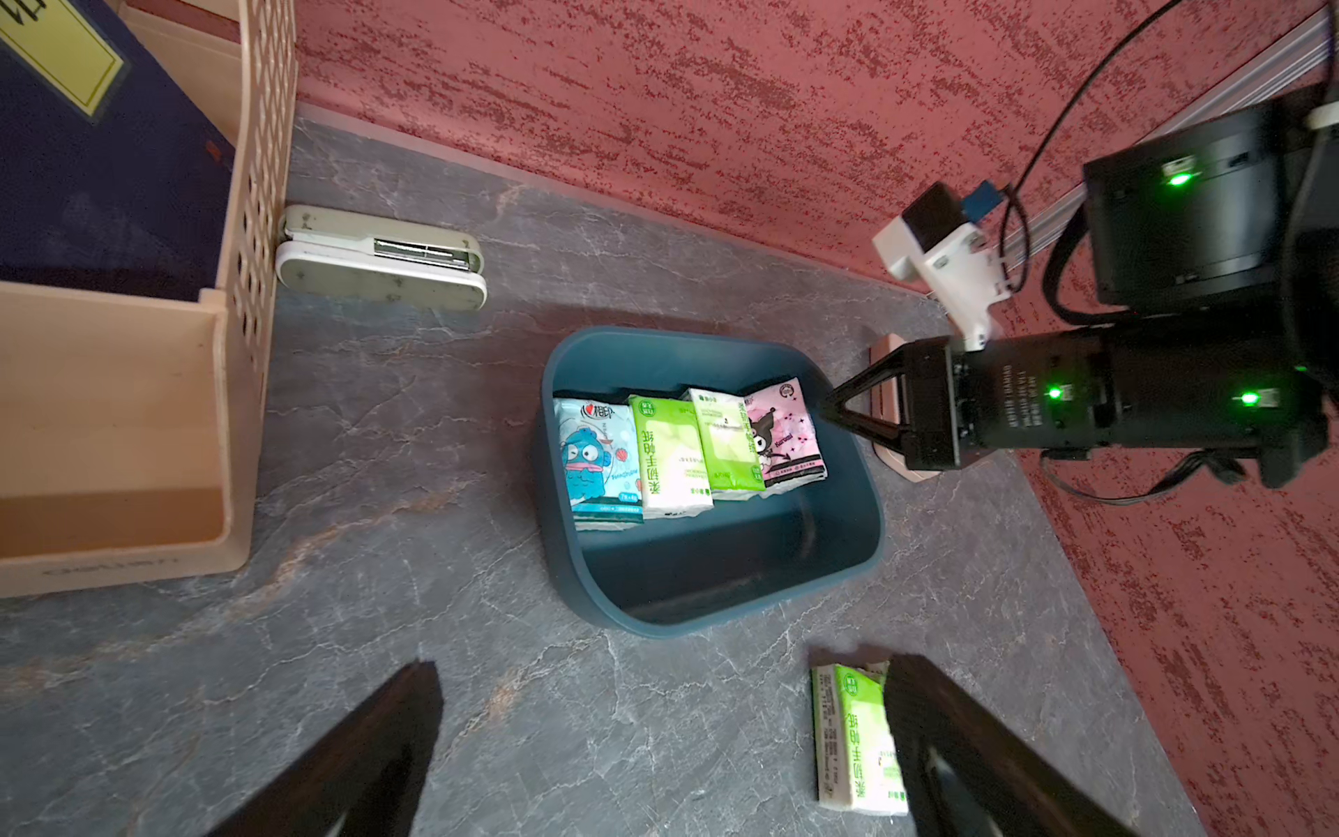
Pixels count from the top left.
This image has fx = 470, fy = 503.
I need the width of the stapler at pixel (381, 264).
Probably around 4.6 cm.

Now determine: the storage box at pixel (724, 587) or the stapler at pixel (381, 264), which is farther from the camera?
The storage box sits farther back.

